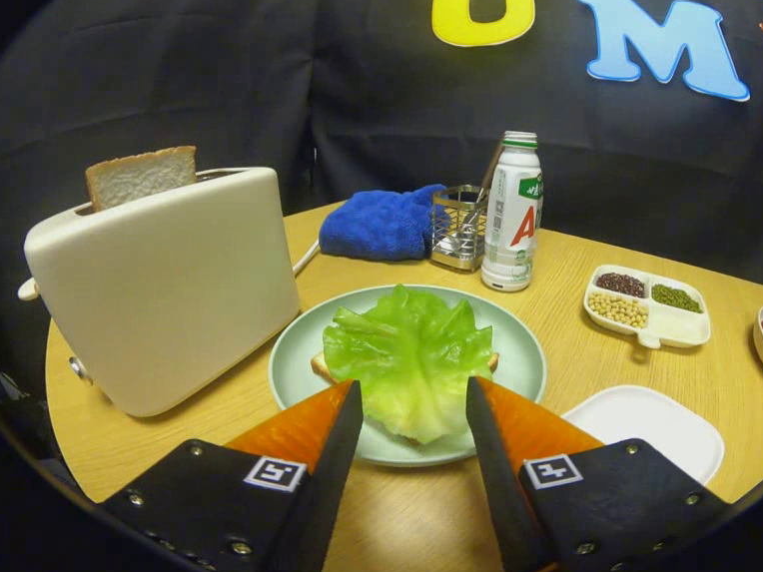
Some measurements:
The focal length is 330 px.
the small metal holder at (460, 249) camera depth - 43.0cm
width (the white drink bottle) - 6.1cm
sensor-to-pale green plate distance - 21.1cm
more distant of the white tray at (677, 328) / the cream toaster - the white tray
